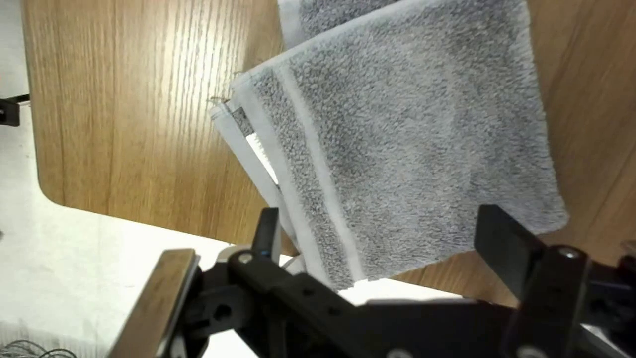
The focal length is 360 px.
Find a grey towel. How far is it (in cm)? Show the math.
Location: (394, 110)
Edges: (275, 171), (539, 97)
Size in pixels = √((539 − 275)² + (171 − 97)²) = 274 px
True size ≈ 17.4 cm
Distance from the camera = focal length × true size / size in pixels = 360 × 17.4 / 274 = 22.9 cm
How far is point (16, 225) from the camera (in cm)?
116.3
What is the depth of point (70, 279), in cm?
123.0
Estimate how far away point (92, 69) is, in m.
0.24
